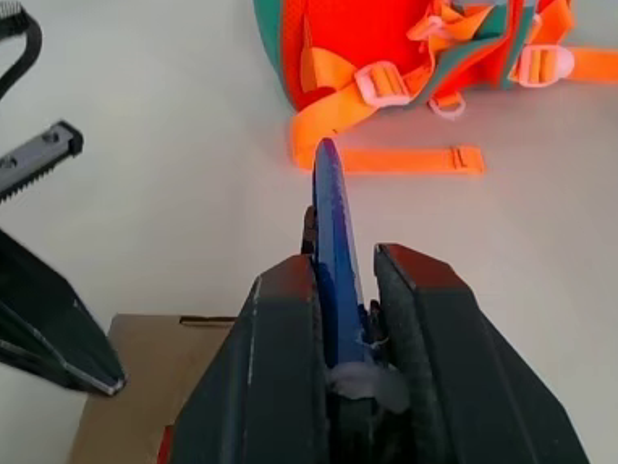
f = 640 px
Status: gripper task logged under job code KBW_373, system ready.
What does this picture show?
A dark gripper holds a pointed blue object above a pale surface, with a red and green fabric item with orange straps at the top and brown cardboard at the lower left.
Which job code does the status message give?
The job code is KBW_373.
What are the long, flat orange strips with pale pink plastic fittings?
They are fabric straps with plastic buckles.
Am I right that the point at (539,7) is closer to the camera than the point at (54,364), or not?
no
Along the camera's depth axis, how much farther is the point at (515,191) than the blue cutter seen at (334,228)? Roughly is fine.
30 cm
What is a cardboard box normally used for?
Storing or carrying things
